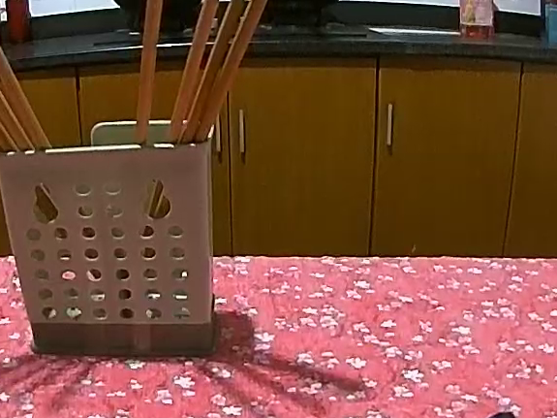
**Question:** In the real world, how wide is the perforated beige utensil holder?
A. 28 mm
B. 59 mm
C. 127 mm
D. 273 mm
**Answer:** C.

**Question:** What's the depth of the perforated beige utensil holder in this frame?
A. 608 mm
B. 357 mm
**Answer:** B.

